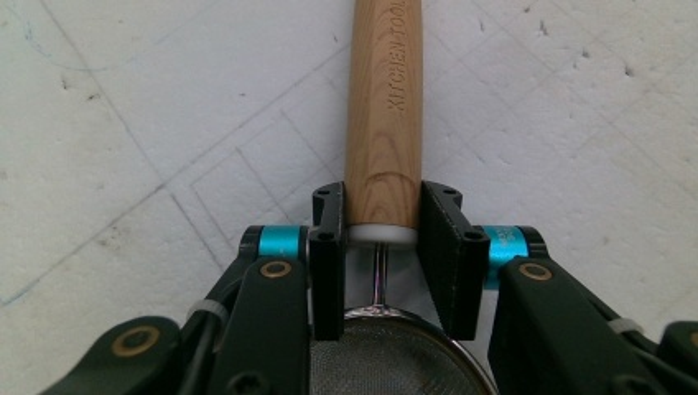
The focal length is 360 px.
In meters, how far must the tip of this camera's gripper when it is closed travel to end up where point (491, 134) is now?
0.04

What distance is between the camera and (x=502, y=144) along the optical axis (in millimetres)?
113

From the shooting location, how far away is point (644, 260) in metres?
0.10

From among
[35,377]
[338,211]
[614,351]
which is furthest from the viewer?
[35,377]

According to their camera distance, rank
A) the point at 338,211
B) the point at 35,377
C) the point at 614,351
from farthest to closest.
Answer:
the point at 35,377 > the point at 338,211 > the point at 614,351

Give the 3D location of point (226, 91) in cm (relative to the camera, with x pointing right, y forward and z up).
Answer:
(-4.3, 12.6, 3.7)

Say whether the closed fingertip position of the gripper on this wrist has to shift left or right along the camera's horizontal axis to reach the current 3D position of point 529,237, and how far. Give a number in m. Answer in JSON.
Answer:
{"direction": "right", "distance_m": 0.027}

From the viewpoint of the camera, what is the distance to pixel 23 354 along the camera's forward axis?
0.11m

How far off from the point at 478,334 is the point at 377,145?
0.172 feet

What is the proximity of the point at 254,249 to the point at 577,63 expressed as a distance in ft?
0.39

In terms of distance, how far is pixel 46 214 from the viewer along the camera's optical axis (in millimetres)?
119

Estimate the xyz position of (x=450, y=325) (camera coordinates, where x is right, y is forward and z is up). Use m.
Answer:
(0.021, 0.074, -0.027)

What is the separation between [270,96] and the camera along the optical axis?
0.407ft

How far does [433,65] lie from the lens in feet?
0.40

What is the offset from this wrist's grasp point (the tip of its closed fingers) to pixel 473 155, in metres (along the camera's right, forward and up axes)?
(0.029, 0.000, 0.020)

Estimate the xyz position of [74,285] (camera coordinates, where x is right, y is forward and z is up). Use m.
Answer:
(-0.087, 0.112, -0.028)

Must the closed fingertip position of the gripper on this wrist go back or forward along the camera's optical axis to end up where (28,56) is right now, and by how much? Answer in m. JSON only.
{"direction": "forward", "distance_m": 0.025}

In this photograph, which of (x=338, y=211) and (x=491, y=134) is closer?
(x=338, y=211)

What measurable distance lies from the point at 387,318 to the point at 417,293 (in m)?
0.01

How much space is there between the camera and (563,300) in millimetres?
59

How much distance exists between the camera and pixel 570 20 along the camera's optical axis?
12.2 centimetres

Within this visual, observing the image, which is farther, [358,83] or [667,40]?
[667,40]

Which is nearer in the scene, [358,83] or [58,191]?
[358,83]

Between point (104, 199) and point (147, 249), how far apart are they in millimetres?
24

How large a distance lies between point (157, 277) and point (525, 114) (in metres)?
0.13

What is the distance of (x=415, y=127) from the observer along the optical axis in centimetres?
8.9
